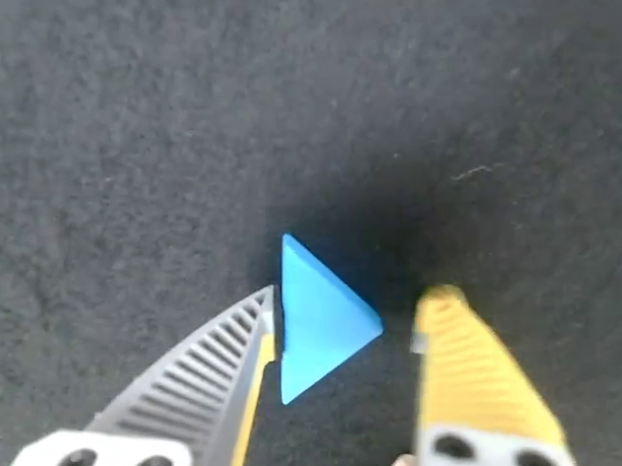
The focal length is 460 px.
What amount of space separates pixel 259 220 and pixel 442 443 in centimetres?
5.6

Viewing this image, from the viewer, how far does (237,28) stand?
0.278 ft

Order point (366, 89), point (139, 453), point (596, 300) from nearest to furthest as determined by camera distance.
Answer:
point (139, 453), point (366, 89), point (596, 300)

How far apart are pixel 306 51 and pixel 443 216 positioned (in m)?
0.046

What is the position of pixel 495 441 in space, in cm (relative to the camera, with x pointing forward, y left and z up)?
(7.4, -2.9, -3.3)

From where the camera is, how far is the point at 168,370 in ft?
0.295

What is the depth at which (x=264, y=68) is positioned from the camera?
3.45 inches

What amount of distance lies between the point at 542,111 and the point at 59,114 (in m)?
0.096

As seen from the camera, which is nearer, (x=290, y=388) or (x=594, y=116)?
(x=594, y=116)

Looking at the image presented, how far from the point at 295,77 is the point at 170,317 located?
0.064m

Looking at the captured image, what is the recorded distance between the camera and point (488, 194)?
10.0 centimetres

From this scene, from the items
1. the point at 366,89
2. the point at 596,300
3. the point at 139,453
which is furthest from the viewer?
the point at 596,300

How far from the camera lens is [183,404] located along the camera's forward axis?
83 mm

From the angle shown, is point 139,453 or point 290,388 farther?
point 290,388

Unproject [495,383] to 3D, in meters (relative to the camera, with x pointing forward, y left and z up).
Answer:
(0.088, -0.035, -0.028)

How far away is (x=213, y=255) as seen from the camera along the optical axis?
4.18 inches

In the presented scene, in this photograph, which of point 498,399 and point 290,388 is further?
point 290,388

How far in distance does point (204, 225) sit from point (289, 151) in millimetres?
26

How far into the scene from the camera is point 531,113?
9.2 cm

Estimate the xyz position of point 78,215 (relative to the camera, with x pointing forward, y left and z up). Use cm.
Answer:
(10.1, 5.1, 0.4)

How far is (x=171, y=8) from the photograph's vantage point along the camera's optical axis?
0.083 m

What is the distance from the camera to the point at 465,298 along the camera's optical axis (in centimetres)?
11.3

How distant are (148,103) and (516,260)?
0.285 feet
